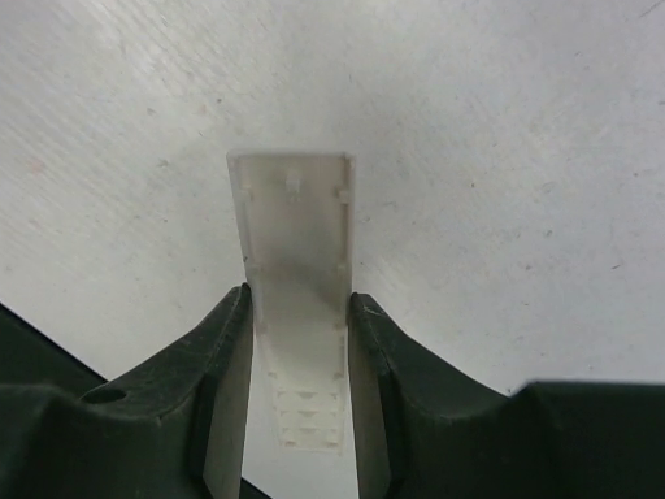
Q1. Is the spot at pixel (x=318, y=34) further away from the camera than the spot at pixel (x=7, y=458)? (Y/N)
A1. Y

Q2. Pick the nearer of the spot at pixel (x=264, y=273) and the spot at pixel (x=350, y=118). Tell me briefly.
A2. The spot at pixel (x=264, y=273), it seems.

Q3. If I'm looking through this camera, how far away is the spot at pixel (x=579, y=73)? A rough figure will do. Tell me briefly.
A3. It's about 7 inches away.

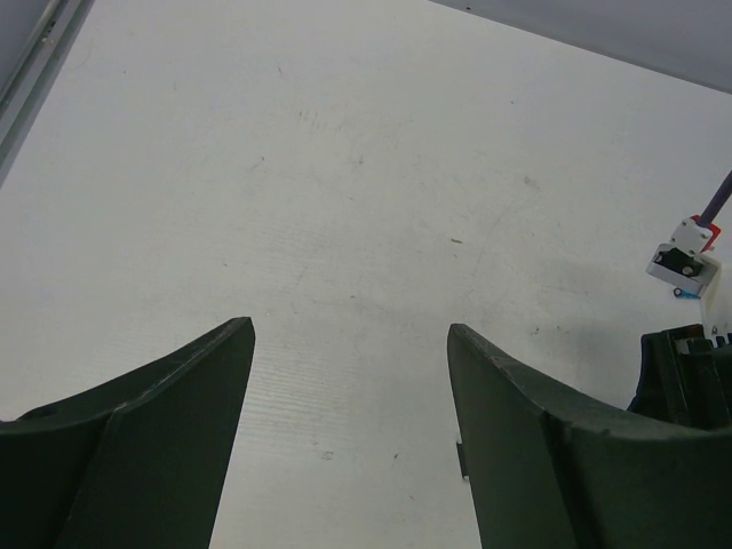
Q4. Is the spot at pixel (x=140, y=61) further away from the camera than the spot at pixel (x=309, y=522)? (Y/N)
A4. Y

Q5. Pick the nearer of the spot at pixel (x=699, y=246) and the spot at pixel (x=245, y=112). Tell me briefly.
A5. The spot at pixel (x=699, y=246), it seems.

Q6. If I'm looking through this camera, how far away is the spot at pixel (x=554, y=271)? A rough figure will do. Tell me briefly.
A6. It's about 18 inches away.

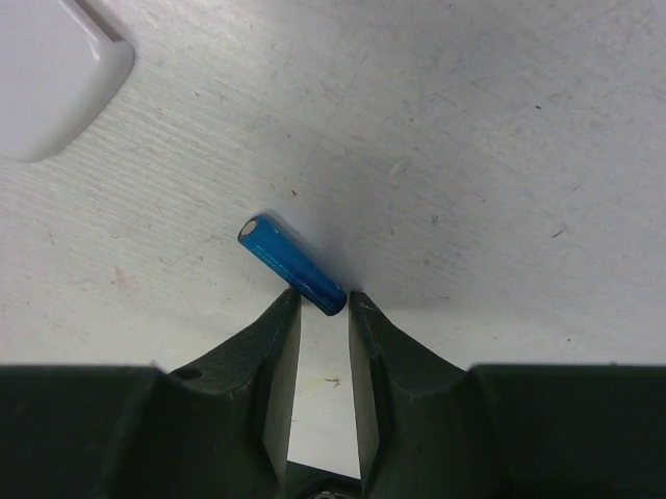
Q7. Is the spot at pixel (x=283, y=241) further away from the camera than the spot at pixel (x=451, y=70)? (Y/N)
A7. Y

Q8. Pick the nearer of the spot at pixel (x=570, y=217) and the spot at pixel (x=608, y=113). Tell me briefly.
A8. The spot at pixel (x=608, y=113), it seems.

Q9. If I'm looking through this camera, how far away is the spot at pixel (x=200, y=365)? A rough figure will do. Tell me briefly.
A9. It's about 3 inches away.

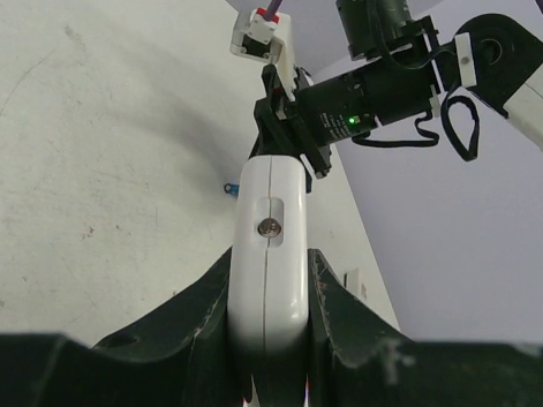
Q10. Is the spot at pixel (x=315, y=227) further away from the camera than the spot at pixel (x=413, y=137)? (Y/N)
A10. N

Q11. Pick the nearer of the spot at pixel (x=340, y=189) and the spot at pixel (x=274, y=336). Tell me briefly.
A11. The spot at pixel (x=274, y=336), it seems.

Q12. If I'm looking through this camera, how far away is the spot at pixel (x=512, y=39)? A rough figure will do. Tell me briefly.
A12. It's about 13 inches away.

